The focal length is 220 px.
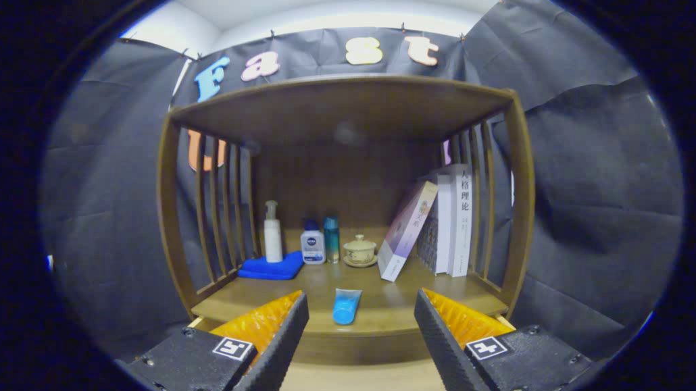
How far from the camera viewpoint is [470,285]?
338 mm

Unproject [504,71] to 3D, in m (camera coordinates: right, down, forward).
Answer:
(0.718, -0.709, 0.648)

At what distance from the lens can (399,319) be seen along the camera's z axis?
0.274 metres

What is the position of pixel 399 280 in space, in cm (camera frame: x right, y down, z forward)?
(10.8, 20.7, 42.0)

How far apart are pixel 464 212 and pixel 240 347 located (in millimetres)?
408

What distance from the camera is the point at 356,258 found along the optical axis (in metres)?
0.509

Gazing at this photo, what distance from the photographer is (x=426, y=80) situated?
25.4cm

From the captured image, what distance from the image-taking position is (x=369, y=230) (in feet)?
1.861

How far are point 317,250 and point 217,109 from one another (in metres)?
0.450

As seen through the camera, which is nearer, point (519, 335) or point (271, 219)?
point (519, 335)

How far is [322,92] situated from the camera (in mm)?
303

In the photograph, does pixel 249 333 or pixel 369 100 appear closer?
pixel 249 333

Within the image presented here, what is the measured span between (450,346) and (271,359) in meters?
0.079

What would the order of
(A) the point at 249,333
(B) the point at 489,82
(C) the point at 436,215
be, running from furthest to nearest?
(B) the point at 489,82, (C) the point at 436,215, (A) the point at 249,333

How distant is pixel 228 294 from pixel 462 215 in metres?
0.499

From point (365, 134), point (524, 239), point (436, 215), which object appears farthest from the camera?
point (365, 134)

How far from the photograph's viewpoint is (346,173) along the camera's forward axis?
57.1 cm

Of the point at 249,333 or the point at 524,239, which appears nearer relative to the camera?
the point at 249,333

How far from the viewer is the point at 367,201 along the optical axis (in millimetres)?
566

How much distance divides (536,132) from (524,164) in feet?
2.086

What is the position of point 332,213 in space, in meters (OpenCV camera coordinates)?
(-0.041, 0.055, 0.574)

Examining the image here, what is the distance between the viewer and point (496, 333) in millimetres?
64

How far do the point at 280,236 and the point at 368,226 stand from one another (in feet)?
0.794
